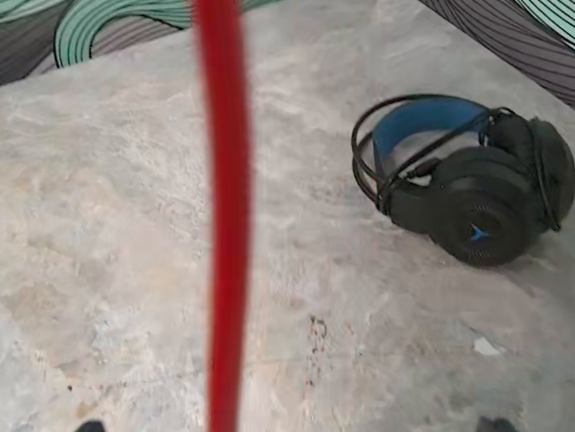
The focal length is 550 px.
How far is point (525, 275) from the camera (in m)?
0.504
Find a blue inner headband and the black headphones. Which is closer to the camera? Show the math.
Blue inner headband: at (411, 121), depth ~ 62.5 cm
Black headphones: at (498, 196), depth ~ 45.4 cm
Comparison: 45.4 < 62.5
Closer: black headphones
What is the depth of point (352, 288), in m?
0.493
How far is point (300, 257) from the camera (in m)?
0.518
